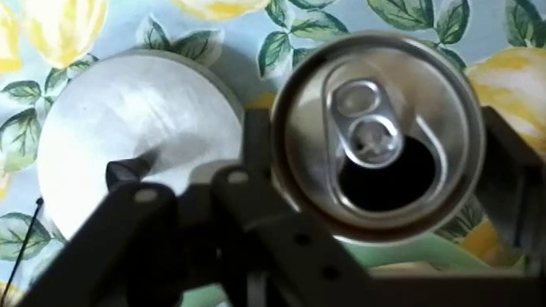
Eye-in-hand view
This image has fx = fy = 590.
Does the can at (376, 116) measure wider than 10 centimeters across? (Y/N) N
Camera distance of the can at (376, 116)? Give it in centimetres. 14.4 centimeters
